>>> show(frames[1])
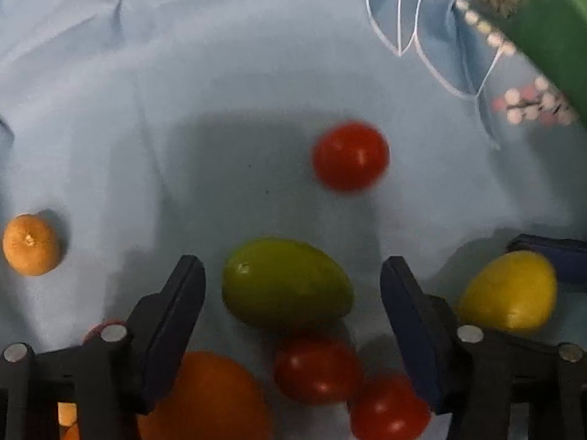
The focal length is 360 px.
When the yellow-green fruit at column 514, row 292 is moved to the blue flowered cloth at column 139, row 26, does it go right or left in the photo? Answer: left
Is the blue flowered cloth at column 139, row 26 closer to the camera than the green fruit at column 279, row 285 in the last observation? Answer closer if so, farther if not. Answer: farther
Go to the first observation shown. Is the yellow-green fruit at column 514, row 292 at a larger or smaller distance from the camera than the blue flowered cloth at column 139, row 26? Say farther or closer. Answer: closer
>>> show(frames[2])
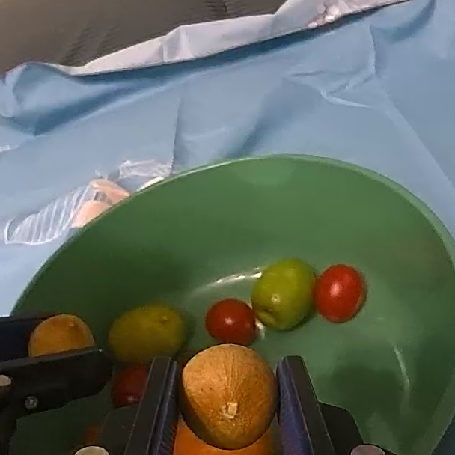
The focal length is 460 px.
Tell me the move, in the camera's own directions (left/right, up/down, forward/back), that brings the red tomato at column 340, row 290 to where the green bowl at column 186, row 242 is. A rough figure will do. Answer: left by 8 centimetres / up by 3 centimetres / forward by 3 centimetres
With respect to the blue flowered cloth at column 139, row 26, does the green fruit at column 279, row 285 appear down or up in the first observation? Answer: down
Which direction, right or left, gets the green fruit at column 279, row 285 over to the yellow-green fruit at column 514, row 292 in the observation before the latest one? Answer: right
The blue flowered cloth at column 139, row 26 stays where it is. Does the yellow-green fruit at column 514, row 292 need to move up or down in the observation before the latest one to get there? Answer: up
